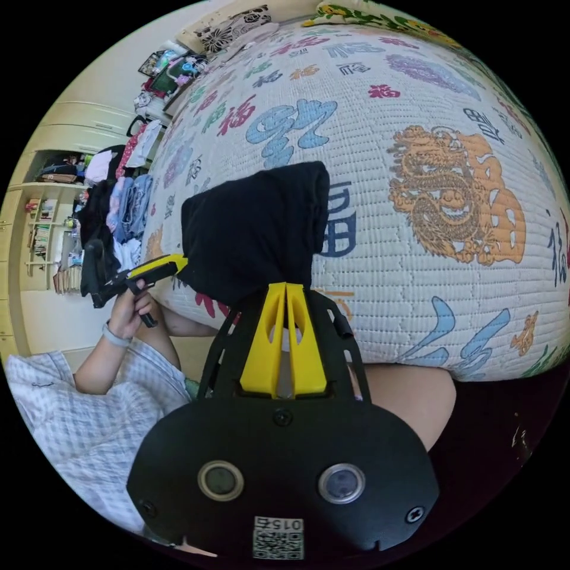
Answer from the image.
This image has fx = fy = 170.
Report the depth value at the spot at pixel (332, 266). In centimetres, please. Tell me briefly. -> The camera is separated from the spot at pixel (332, 266) by 15.4 cm.
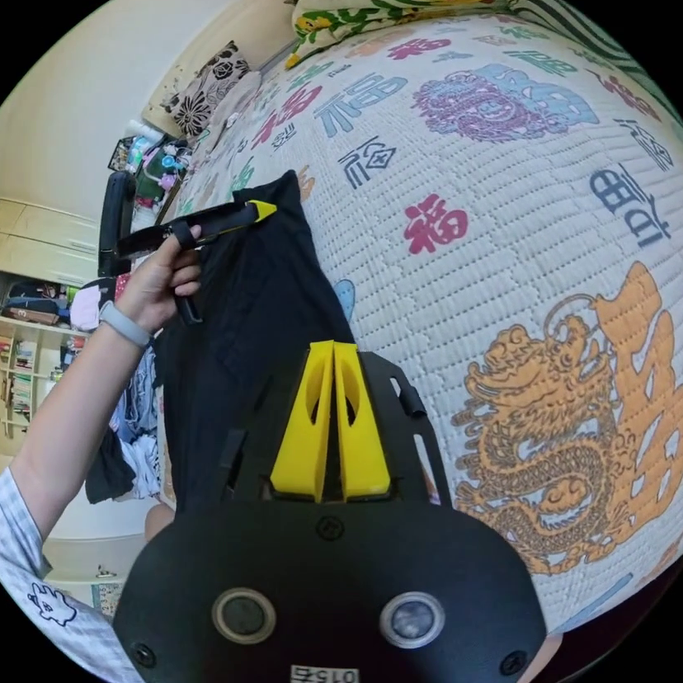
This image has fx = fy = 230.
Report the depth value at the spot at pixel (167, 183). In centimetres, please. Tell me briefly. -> The camera is separated from the spot at pixel (167, 183) by 113.8 cm.
